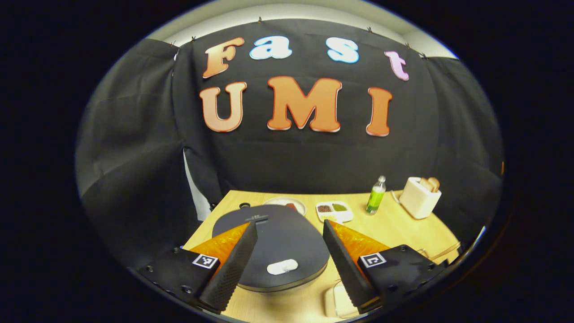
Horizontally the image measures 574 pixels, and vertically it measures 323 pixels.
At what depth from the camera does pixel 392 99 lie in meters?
0.56

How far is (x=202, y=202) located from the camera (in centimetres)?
99.9

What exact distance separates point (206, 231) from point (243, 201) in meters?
0.29

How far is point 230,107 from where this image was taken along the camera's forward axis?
67.1cm

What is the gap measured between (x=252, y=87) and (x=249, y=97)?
0.205 feet

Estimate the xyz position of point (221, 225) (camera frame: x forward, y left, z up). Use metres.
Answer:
(0.285, 0.158, -0.169)

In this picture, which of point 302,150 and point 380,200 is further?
point 302,150

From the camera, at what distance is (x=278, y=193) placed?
2.791ft

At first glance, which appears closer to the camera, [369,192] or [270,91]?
[270,91]

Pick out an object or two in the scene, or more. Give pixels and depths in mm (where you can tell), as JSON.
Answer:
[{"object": "green bottle", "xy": [376, 196], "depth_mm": 509}, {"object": "divided dish", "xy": [334, 211], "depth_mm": 588}, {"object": "rice cooker", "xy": [273, 251], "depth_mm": 209}, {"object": "toaster", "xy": [419, 192]}]

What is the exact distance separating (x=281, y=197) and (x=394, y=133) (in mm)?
751

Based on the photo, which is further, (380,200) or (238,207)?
(238,207)

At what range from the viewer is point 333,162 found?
73.7cm

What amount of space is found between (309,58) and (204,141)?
0.84 metres

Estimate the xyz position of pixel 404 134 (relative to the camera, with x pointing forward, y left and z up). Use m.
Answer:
(0.624, -0.695, 0.196)

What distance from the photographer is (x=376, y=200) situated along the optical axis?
511 millimetres

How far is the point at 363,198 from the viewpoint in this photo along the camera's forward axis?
696mm

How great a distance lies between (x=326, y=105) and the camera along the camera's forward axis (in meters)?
0.62
